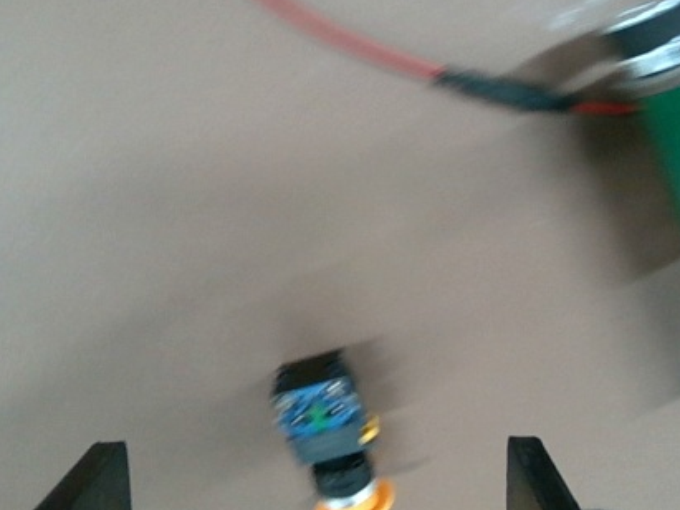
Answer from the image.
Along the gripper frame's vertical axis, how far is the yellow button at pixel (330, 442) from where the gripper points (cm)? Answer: down: 5.3 cm
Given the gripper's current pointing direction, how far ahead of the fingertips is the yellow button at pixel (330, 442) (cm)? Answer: about 11.9 cm
